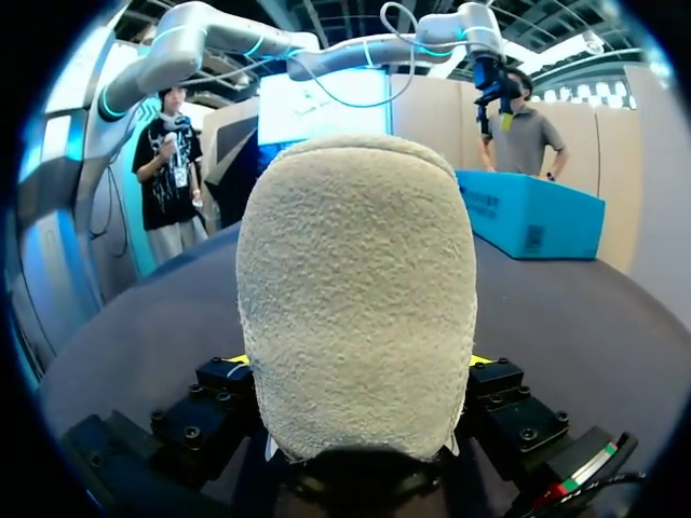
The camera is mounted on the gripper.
How much deeper does pixel [324, 113] sit in the image than pixel [239, 376]? Answer in a sentence.
Answer:
Pixel [324, 113] is 140.7 cm farther back.
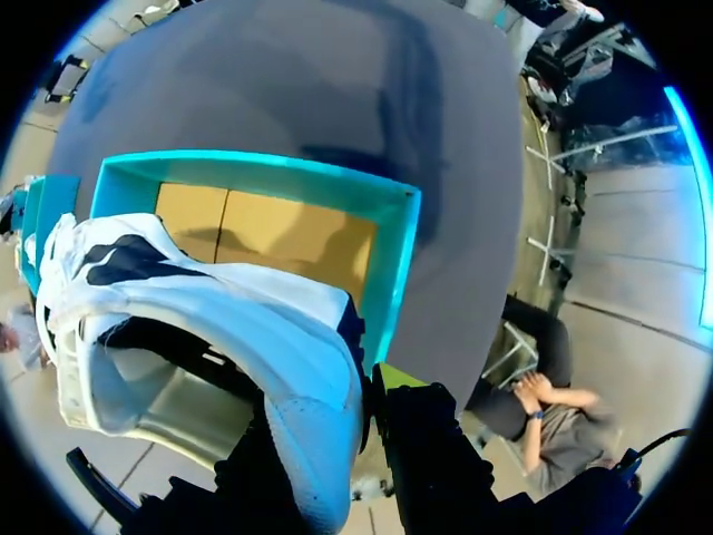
How much deeper does pixel [526, 279] sit in the image than pixel [471, 382]? Answer in a sentence.
Answer:
Pixel [526, 279] is 81.7 cm farther back.
